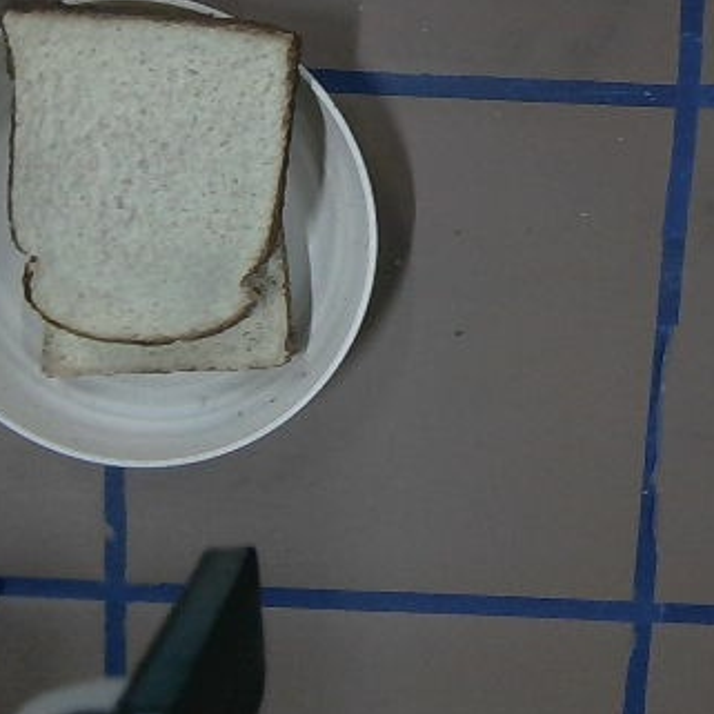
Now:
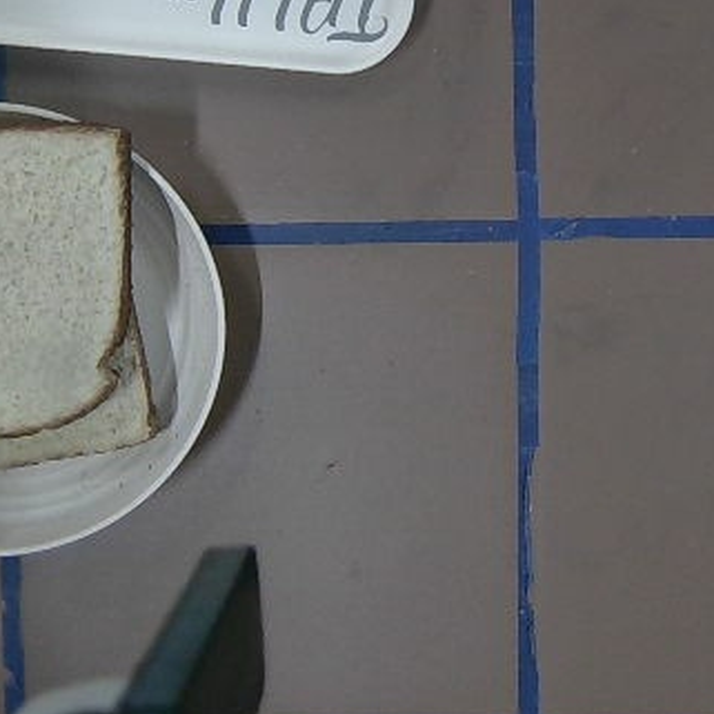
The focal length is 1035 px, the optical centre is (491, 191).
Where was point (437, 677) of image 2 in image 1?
[554, 551]
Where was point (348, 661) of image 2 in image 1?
[464, 531]
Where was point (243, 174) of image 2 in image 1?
[385, 17]
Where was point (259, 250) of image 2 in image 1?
[398, 101]
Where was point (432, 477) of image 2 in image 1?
[565, 349]
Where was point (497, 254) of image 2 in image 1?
[652, 120]
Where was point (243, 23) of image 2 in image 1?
out of view
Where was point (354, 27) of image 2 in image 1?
out of view
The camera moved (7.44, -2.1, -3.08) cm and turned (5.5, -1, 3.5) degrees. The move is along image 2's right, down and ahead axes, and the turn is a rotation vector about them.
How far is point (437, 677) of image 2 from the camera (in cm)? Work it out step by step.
In image 1: (554, 551)
Lens distortion: small
With the camera's turn undone = (554, 551) rotated by (-5.5, 1, -3.5) degrees = (601, 662)
Parallax in x = 601 − 437 = 164 px
Pixels from centre = 601 − 491 = 110 px
Depth = (focal length × move right − pixels from centre × move ahead) ÷ parallax = (1035 × 7.44 − 110 × (-3.08)) ÷ 164 = (7700.4 − (-338.8)) ÷ 164 = 8039.2 ÷ 164 = 49.0 cm
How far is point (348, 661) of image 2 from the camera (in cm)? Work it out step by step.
In image 1: (464, 531)
Lens distortion: small
With the camera's turn undone = (464, 531) rotated by (-5.5, 1, -3.5) degrees = (506, 645)
Parallax in x = 506 − 348 = 158 px
Pixels from centre = 506 − 491 = 15 px
Depth = (focal length × move right − pixels from centre × move ahead) ÷ parallax = (1035 × 7.44 − 15 × (-3.08)) ÷ 158 = (7700.4 − (-46.2)) ÷ 158 = 7746.6 ÷ 158 = 49.0 cm
